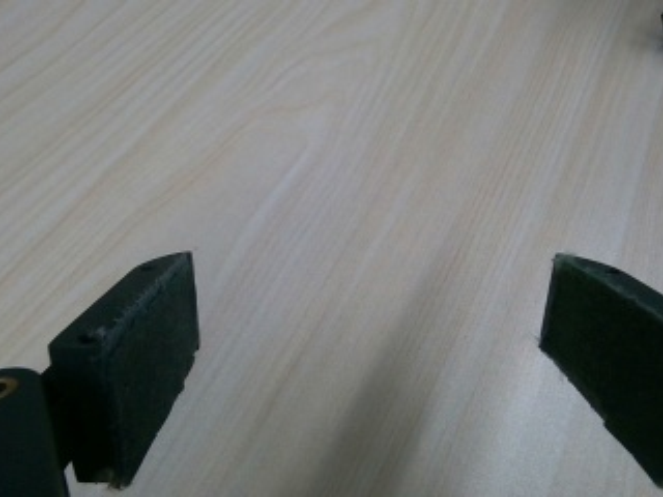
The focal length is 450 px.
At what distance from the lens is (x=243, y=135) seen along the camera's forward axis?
183mm

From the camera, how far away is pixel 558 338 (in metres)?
0.09

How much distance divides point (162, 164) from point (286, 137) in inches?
1.97

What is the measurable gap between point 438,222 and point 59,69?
0.582 ft

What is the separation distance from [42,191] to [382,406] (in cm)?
14.6

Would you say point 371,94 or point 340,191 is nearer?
point 340,191

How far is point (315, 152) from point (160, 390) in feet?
0.40

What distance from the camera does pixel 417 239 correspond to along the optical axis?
0.16 meters

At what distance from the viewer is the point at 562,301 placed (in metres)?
0.09

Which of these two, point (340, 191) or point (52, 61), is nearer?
point (340, 191)

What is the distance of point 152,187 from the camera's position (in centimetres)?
17.1

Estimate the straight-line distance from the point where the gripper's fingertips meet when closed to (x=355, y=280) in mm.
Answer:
42

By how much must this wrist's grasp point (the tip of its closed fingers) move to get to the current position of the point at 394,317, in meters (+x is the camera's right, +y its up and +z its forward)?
(0.011, -0.016, 0.037)

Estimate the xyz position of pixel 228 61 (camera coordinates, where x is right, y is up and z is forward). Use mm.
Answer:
(-46, 85, 203)

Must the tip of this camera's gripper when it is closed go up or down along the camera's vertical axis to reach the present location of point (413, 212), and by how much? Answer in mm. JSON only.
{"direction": "up", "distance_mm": 21}

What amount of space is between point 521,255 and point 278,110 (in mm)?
113

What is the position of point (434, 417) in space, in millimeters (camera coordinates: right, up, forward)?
(31, -51, 136)

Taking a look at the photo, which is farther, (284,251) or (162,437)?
(284,251)

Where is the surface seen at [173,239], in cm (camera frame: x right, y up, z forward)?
(-5.7, 0.3, 16.1)

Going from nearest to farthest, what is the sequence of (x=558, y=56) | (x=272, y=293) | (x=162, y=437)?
(x=162, y=437) < (x=272, y=293) < (x=558, y=56)

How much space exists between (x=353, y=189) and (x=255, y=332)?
66 mm

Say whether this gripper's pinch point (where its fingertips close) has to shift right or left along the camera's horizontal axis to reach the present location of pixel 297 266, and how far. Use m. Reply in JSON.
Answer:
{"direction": "left", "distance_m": 0.022}

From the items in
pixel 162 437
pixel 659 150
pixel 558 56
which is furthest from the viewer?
pixel 558 56

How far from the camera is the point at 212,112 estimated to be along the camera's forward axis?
0.19 m

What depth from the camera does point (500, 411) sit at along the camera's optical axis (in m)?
0.14

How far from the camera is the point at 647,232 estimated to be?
0.17m

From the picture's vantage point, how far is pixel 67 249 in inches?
6.21
